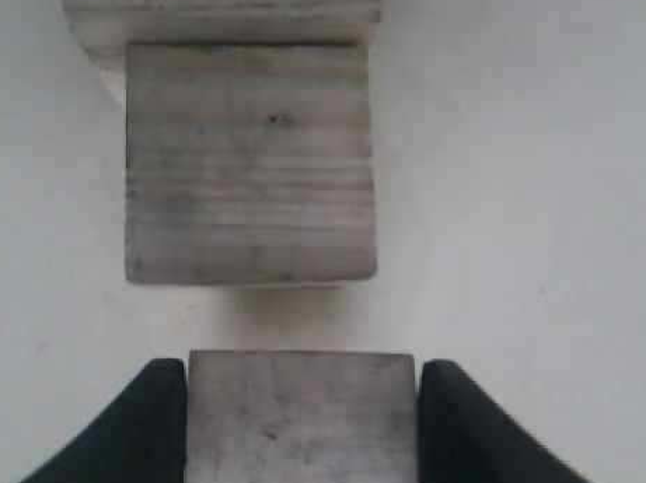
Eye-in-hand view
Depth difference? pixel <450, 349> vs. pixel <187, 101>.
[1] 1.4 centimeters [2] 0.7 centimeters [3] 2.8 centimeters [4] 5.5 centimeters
[4] 5.5 centimeters
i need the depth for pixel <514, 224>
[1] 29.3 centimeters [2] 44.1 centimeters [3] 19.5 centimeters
[3] 19.5 centimeters
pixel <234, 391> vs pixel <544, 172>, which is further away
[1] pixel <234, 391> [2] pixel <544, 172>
[2] pixel <544, 172>
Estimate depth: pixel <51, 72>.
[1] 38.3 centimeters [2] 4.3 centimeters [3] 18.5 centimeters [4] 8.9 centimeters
[3] 18.5 centimeters
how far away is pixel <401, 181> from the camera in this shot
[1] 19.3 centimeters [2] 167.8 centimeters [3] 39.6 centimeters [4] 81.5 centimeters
[1] 19.3 centimeters
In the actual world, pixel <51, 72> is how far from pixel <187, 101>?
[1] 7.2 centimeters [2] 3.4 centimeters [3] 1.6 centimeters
[1] 7.2 centimeters
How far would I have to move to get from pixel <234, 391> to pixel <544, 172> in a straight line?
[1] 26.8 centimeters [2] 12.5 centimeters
[2] 12.5 centimeters
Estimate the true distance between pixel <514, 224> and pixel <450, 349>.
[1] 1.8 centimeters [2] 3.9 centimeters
[2] 3.9 centimeters
